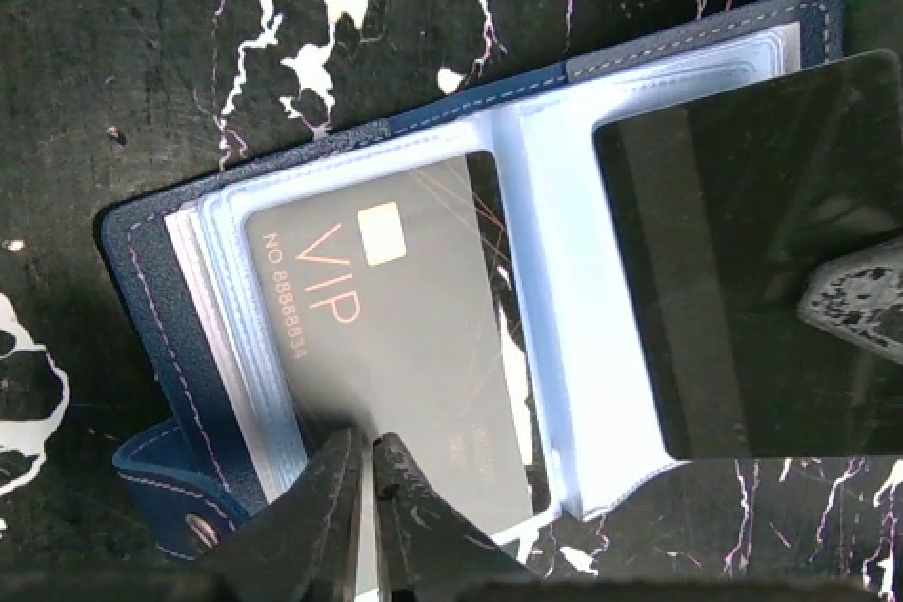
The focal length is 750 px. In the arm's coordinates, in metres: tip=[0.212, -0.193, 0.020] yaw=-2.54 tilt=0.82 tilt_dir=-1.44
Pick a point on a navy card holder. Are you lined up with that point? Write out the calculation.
Navy card holder: pixel (143, 298)
Spot straight below the gripper: (364, 450)
Gap right in the picture ≈ -0.041 m
Gap up in the picture ≈ 0.031 m
Picture right, in the arm's axes = (cos(yaw), sin(yaw)) = (cos(-2.54), sin(-2.54)) = (-0.824, -0.566)
Picture up, in the arm's axes = (-sin(yaw), cos(yaw)) = (0.566, -0.824)
Move = gap right · picture right + gap up · picture up = -0.041 · (-0.824, -0.566) + 0.031 · (0.566, -0.824) = (0.051, -0.002) m
New position = tip + move = (0.212, -0.193) + (0.051, -0.002) = (0.263, -0.195) m
Distance to move = √(0.051² + (-0.002)²) = 0.051 m
Lined up (within 0.02 m)? 0.051 ≥ 0.02, so no
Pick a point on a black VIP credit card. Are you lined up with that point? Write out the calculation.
Black VIP credit card: pixel (391, 328)
Spot straight below the gripper: (364, 450)
Gap right in the picture ≈ 0.006 m
Gap up in the picture ≈ 0.023 m
Picture right, in the arm's axes = (cos(yaw), sin(yaw)) = (cos(-2.54), sin(-2.54)) = (-0.824, -0.566)
Picture up, in the arm's axes = (-sin(yaw), cos(yaw)) = (0.566, -0.824)
Move = gap right · picture right + gap up · picture up = 0.006 · (-0.824, -0.566) + 0.023 · (0.566, -0.824) = (0.008, -0.022) m
New position = tip + move = (0.212, -0.193) + (0.008, -0.022) = (0.220, -0.215) m
Distance to move = √(0.008² + (-0.022)²) = 0.023 m
Lined up (within 0.02 m)? 0.023 ≥ 0.02, so no
